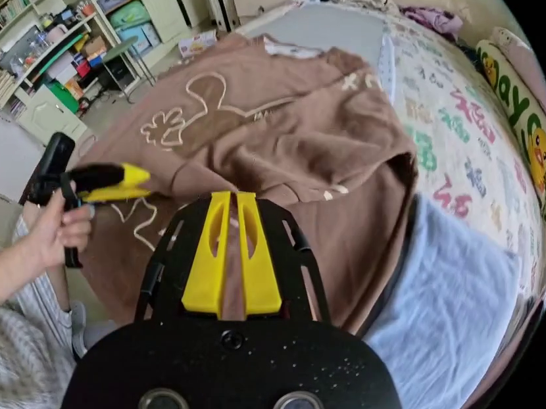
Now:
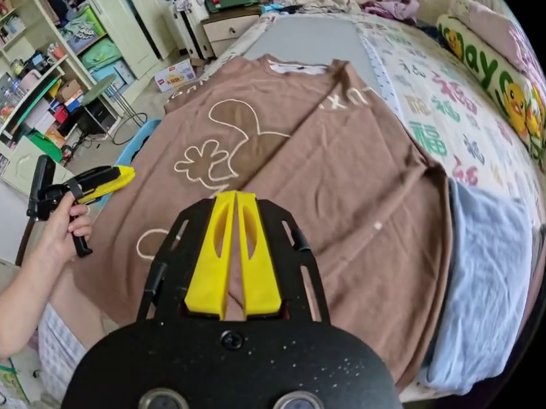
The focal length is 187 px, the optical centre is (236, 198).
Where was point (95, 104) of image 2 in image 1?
[115, 62]
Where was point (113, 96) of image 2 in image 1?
[135, 56]
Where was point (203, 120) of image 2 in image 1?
[179, 89]
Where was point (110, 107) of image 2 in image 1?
[131, 66]
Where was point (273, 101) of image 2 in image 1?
[247, 79]
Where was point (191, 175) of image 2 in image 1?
[149, 137]
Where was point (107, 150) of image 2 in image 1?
[120, 107]
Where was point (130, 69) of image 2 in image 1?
[157, 32]
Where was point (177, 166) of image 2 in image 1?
[144, 128]
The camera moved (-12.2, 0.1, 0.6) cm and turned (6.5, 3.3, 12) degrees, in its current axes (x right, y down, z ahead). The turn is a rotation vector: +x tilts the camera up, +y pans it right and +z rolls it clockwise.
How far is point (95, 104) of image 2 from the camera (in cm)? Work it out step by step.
Match in image 1: (115, 62)
Lens distortion: too large to triangulate
Depth by eye ≈ 124.7 cm
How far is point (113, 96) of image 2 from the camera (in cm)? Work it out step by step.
Match in image 1: (135, 56)
Lens distortion: too large to triangulate
Depth by eye ≈ 149.1 cm
